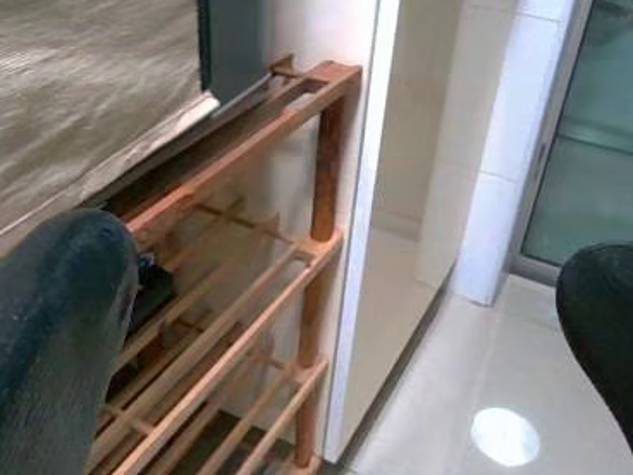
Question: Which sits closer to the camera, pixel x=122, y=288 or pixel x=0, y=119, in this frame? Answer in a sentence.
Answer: Pixel x=122, y=288 is closer.

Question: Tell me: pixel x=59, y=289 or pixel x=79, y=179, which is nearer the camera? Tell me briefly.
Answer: Looks like pixel x=59, y=289.

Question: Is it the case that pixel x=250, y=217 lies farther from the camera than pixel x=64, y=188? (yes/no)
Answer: yes

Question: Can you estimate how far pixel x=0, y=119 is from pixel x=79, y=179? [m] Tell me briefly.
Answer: Roughly 0.059 metres in a straight line.

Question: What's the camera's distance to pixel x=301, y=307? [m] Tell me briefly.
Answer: Maybe 0.718 metres.

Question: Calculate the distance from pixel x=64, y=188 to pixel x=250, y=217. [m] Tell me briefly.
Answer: Close to 0.382 metres.

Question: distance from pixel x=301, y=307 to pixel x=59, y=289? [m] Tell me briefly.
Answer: Just about 0.649 metres.

